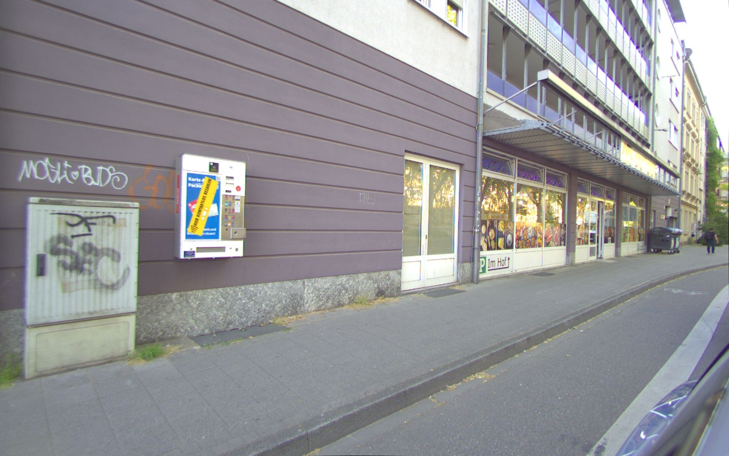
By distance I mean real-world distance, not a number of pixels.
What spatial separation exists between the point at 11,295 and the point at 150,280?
104 centimetres

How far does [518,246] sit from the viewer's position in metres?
9.94

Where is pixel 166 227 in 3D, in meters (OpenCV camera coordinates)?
(-2.01, 0.04, 3.93)

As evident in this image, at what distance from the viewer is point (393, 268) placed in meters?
6.40

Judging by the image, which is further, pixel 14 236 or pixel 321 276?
pixel 321 276

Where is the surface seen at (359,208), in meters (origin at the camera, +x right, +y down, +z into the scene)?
(0.00, -0.23, 5.83)

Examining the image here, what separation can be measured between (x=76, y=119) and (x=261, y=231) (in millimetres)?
2097

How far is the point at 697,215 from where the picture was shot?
36.5 m

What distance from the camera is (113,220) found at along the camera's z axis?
133 inches

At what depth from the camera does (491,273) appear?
29.4 feet

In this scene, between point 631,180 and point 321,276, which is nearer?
point 321,276

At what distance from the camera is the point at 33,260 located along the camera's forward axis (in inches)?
117

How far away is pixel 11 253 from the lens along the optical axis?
310 centimetres

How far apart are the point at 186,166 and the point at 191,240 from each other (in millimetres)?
722

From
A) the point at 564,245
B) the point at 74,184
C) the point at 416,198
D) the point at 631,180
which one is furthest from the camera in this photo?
the point at 631,180

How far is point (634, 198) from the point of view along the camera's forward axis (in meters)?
18.9

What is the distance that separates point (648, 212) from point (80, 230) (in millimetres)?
26100

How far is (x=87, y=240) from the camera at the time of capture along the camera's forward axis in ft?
10.5

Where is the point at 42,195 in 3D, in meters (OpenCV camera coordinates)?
(-2.71, -0.23, 3.23)

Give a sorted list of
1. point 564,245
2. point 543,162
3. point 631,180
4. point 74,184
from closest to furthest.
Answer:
1. point 74,184
2. point 543,162
3. point 564,245
4. point 631,180

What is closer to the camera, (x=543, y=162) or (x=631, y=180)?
(x=543, y=162)

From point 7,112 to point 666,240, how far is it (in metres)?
26.3

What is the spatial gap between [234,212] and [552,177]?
40.3 ft
